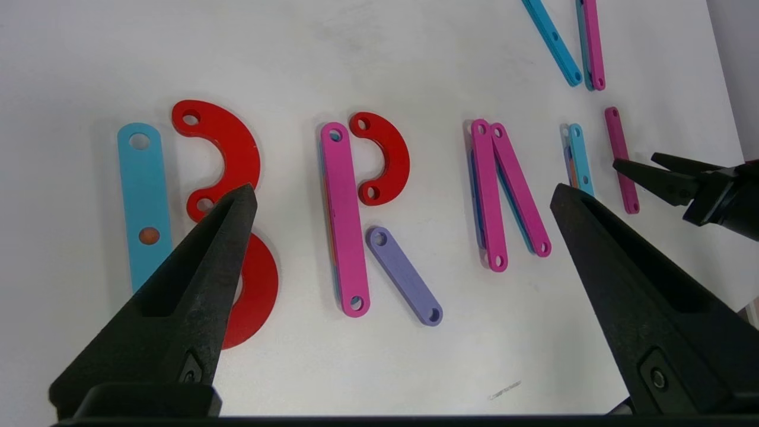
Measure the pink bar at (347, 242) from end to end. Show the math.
True size ≈ 13.1 cm
Opposite edges: (333, 122), (356, 316)
Apparent size = √((356 - 333)² + (316 - 122)²) = 195 px
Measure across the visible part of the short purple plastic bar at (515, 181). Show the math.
True size ≈ 13.1 cm
Opposite edges: (492, 123), (545, 256)
Apparent size = √((545 - 492)² + (256 - 123)²) = 143 px
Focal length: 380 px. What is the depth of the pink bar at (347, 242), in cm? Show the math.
Distance from the camera = focal length · true size / apparent size = 380 · 13.1 / 195 = 25.5 cm
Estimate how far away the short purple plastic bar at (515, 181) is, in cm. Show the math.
Distance from the camera = focal length · true size / apparent size = 380 · 13.1 / 143 = 34.8 cm
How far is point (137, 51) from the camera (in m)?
0.22
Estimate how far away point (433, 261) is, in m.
0.30
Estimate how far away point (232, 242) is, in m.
0.10
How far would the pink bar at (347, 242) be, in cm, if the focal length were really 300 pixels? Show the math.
Distance from the camera = focal length · true size / apparent size = 300 · 13.1 / 195 = 20.2 cm
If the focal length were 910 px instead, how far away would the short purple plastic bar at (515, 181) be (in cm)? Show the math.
Distance from the camera = focal length · true size / apparent size = 910 · 13.1 / 143 = 83.4 cm
